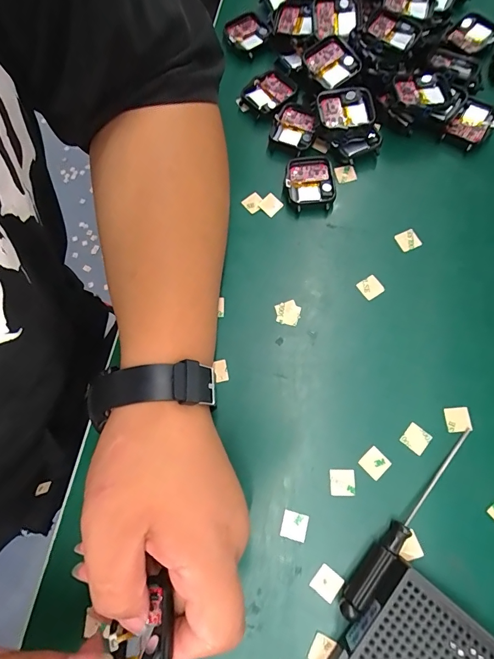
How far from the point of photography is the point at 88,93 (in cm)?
21.1

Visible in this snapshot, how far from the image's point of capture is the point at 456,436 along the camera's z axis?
245 millimetres

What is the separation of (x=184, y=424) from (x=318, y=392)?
103 millimetres

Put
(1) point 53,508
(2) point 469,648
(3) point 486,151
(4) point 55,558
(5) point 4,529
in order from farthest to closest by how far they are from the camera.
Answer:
(1) point 53,508
(5) point 4,529
(3) point 486,151
(4) point 55,558
(2) point 469,648

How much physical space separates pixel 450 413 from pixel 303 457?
101 millimetres

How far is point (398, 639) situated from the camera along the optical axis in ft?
0.669

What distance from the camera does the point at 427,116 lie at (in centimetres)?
29.5

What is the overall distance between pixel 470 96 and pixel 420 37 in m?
0.063

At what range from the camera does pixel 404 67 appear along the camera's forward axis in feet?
1.010

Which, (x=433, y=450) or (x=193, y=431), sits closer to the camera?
(x=193, y=431)

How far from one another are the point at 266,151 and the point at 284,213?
61 millimetres

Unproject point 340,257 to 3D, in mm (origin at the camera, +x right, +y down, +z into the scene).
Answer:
(72, -56, 290)

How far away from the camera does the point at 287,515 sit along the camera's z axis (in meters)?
0.237

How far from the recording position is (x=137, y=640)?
0.619 feet

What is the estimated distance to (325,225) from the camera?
29.7 centimetres

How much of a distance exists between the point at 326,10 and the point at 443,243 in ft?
0.741

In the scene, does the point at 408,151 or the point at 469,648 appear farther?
the point at 408,151

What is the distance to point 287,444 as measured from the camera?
0.250 meters

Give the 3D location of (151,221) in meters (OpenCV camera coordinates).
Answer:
(-0.057, -0.065, 0.224)

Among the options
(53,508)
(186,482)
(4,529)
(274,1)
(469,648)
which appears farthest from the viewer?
(53,508)

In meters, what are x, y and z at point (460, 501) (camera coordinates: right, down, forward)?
(0.132, 0.106, 0.233)

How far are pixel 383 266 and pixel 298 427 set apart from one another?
0.137m

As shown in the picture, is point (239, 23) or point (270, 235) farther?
point (239, 23)
